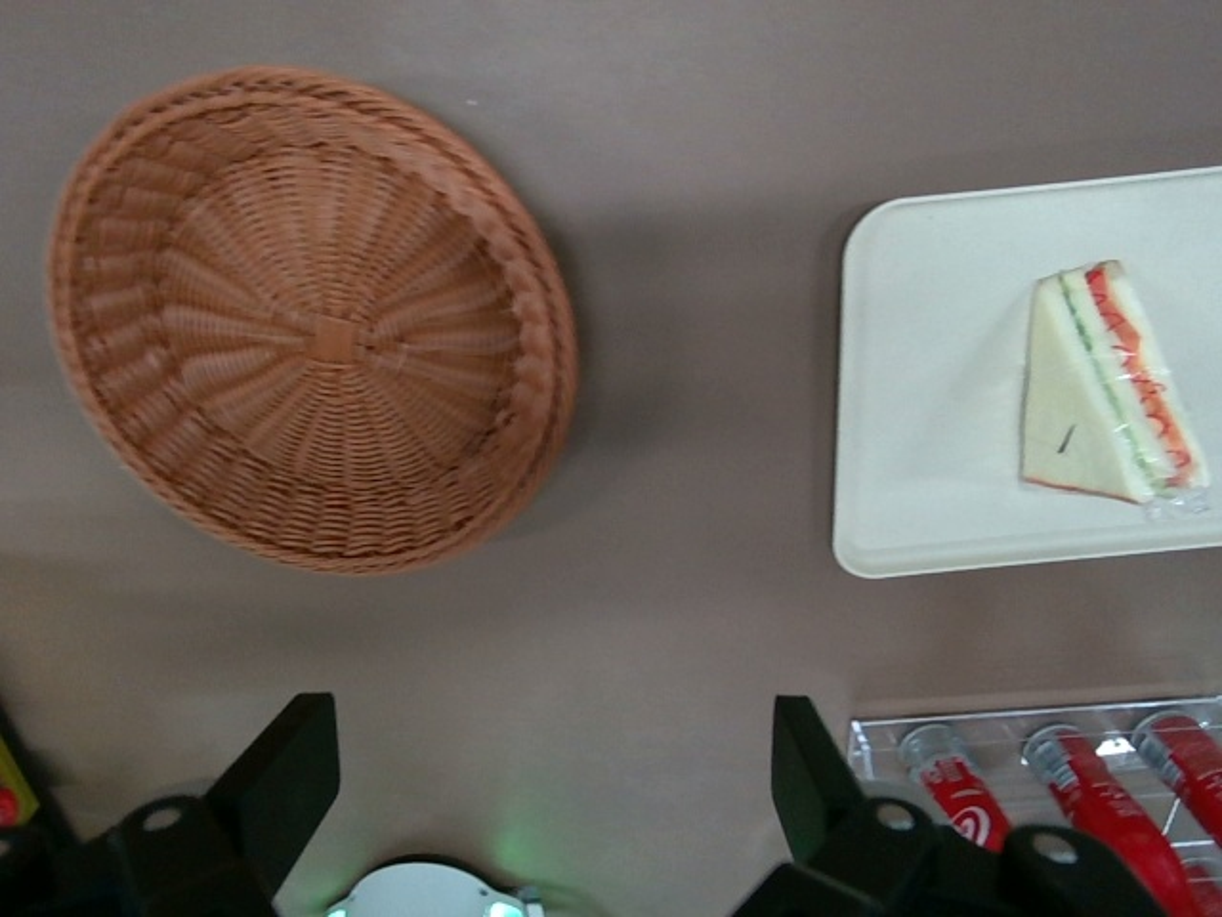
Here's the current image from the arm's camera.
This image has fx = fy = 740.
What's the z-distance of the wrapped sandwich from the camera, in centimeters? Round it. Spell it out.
Forty-three centimetres
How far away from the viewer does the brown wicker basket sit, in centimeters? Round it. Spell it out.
Forty-five centimetres
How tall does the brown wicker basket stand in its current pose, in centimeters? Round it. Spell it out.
Six centimetres
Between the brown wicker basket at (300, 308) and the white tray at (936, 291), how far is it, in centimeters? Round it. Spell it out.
Thirty-nine centimetres
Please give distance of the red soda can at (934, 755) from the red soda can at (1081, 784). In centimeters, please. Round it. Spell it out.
Eleven centimetres
